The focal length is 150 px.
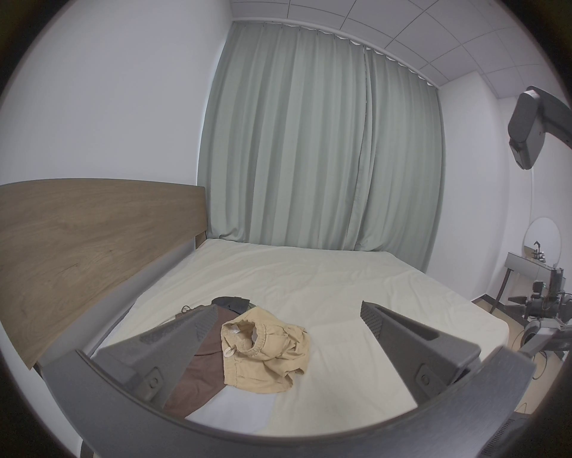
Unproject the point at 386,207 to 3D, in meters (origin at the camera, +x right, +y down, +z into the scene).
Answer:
(1.070, -0.233, 1.457)

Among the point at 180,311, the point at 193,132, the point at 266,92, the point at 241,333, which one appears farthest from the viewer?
the point at 266,92

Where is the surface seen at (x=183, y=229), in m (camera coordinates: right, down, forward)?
(-0.686, -0.003, 0.920)

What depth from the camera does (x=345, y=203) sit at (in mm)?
1470

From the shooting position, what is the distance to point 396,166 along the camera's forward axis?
1.367m

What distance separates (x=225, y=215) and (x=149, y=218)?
2.439ft

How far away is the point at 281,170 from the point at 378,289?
1162 millimetres

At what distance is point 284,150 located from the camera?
4.112 ft

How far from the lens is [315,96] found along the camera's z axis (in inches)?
45.76

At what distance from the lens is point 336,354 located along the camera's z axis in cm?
40.8

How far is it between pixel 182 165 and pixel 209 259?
70.9cm

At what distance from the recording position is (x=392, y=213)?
1.465m

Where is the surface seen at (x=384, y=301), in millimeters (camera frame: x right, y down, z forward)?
(526, 381, 691)

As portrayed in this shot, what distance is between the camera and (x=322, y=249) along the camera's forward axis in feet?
5.178

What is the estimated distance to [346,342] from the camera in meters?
0.455

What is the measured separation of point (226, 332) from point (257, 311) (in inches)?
5.10

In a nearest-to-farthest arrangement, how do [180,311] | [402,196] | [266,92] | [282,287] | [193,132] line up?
[180,311] → [282,287] → [193,132] → [266,92] → [402,196]

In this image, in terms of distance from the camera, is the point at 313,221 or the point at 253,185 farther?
the point at 313,221

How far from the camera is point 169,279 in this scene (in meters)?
0.651

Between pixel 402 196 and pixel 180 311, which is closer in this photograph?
pixel 180 311

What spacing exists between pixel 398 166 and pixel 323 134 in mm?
895

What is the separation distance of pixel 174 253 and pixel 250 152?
101.0 cm
